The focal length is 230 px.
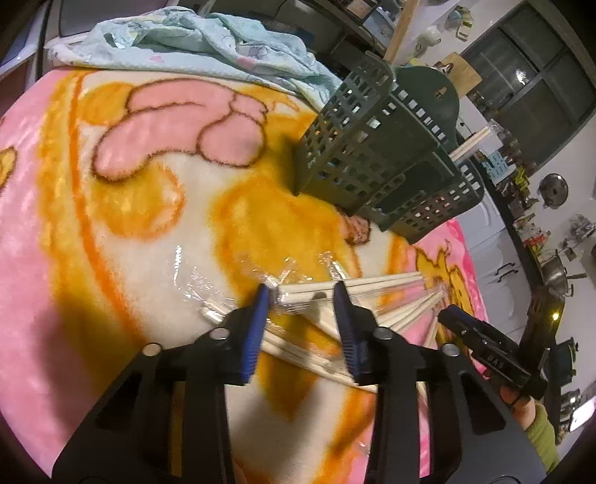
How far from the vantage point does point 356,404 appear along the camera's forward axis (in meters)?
0.118

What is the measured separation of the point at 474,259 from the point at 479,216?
26.8 cm

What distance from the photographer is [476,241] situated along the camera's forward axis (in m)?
1.140

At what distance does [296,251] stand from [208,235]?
0.059m

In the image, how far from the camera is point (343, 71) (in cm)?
104.9

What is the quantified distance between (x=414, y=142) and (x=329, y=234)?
0.097m

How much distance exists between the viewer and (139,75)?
0.145 m

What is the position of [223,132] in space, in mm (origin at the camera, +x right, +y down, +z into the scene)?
(-61, -86, 169)

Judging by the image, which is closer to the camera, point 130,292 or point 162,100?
point 130,292

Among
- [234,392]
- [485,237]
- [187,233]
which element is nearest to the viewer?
[234,392]

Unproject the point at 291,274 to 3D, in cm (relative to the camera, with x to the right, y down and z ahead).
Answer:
(-0.4, 2.3, 14.2)

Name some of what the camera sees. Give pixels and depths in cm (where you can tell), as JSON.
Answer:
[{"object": "light blue cloth", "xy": [209, 40]}, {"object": "dark green slotted utensil holder", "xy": [372, 156], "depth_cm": 15.4}, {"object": "pink cartoon blanket", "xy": [123, 208], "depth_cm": 9.9}]

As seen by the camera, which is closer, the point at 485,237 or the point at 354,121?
the point at 354,121

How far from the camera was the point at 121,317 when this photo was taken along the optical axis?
3.02 inches

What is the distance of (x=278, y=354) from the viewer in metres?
0.109

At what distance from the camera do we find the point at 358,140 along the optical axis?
5.63 inches

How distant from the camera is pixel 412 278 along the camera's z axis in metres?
0.221

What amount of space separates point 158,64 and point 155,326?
0.850 ft
